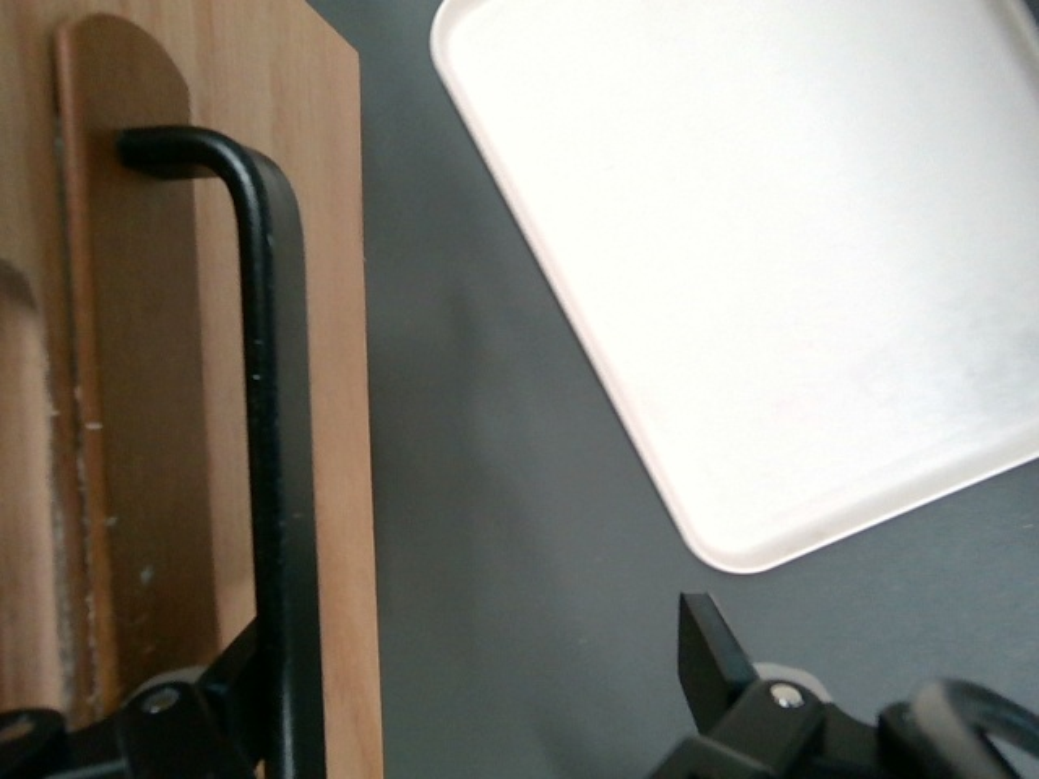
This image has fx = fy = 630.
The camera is 38.0 centimetres above the work surface.
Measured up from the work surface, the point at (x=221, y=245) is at 23.7 centimetres.
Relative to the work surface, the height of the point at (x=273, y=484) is 28.1 centimetres.
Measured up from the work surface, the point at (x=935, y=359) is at 0.0 centimetres.
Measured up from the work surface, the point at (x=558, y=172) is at 0.0 centimetres.
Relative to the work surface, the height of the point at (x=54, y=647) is 29.2 centimetres.
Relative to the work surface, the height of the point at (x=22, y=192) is 28.8 centimetres.
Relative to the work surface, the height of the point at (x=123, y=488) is 27.7 centimetres.
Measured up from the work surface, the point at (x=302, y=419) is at 27.3 centimetres.
